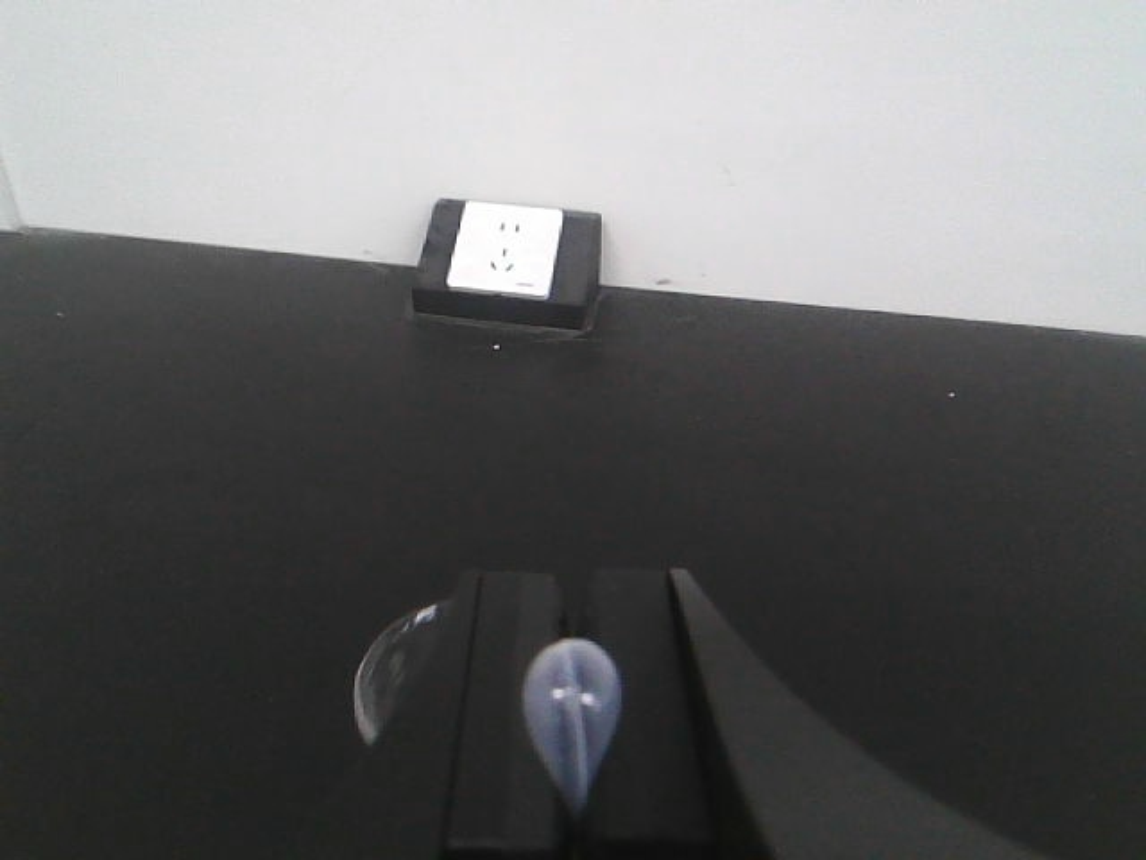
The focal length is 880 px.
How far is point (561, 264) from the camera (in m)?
0.717
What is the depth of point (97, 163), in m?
0.794
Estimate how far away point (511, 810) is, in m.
0.075
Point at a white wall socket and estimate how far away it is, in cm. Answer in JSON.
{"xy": [507, 242], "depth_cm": 72.6}
